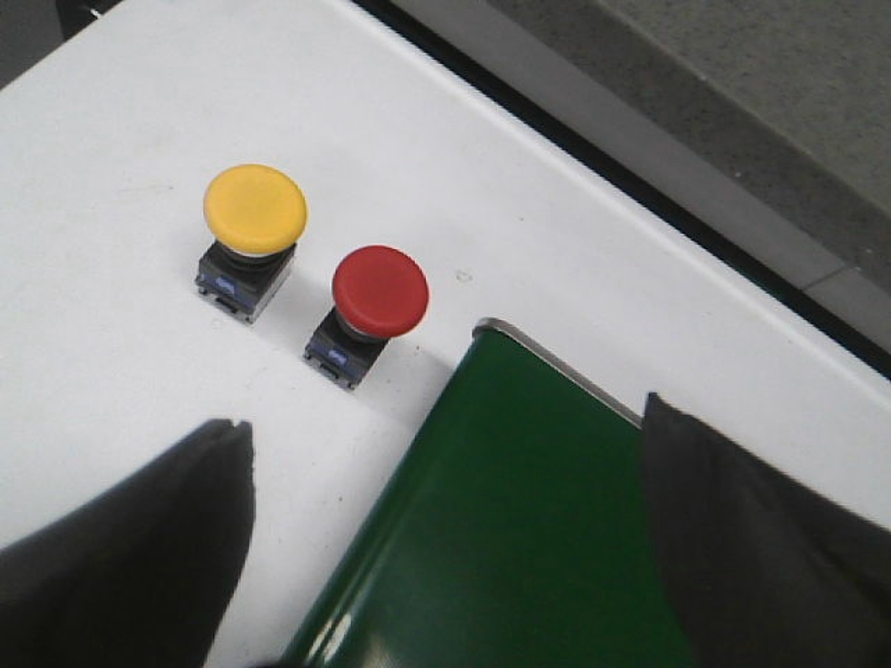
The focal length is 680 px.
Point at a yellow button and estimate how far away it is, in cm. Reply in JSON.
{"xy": [255, 208], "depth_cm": 26.1}
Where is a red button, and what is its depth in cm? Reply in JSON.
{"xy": [382, 295], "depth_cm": 26.2}
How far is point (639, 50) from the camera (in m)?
0.344
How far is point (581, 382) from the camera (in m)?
0.280
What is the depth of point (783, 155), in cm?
34.7
